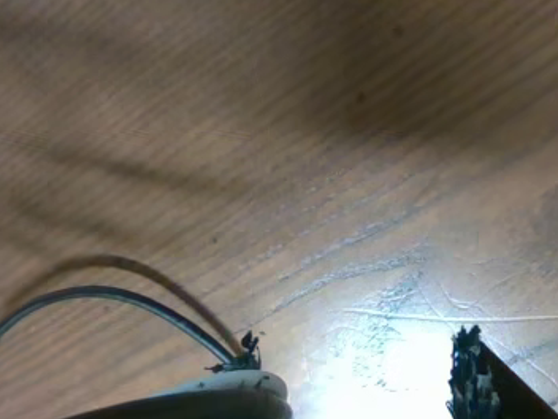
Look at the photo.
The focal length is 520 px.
distance from camera to point x=508, y=392 ... 8 cm.
depth reading for point x=351, y=392 ... 20 cm.
depth to point x=425, y=335 ... 19 cm.
